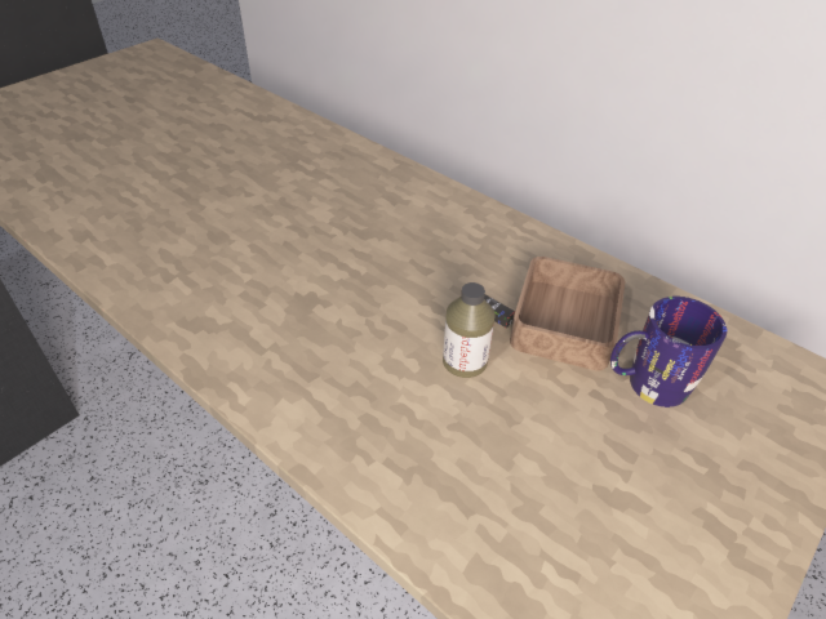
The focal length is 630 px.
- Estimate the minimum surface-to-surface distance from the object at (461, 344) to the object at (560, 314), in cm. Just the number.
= 4.4
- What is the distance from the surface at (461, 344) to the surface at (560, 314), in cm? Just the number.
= 21.7
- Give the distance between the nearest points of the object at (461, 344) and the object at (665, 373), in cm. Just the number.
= 15.8
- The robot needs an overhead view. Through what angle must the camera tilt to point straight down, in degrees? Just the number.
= 46
